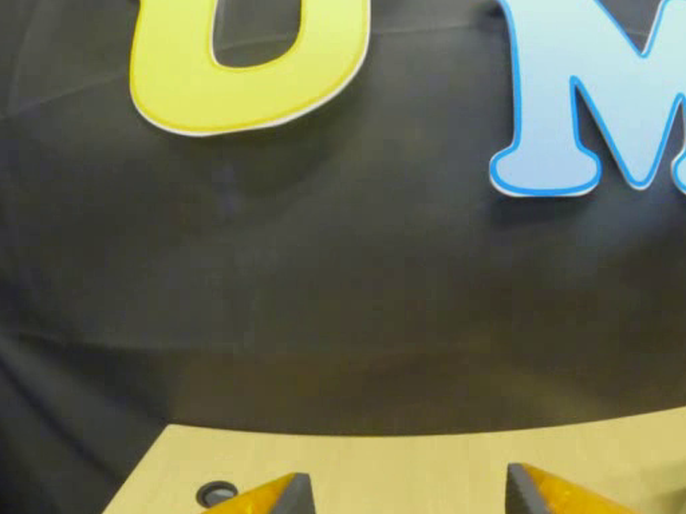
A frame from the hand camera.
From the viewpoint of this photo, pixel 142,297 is 52.5 cm away.
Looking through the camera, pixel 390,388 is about 51.6 cm away.
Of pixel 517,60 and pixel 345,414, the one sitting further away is pixel 345,414.
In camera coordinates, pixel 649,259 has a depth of 42.0 cm.
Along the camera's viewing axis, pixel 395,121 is 43.0 cm out.
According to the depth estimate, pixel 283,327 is 50.9 cm from the camera.
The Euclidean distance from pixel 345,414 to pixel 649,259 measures 45.5 cm.
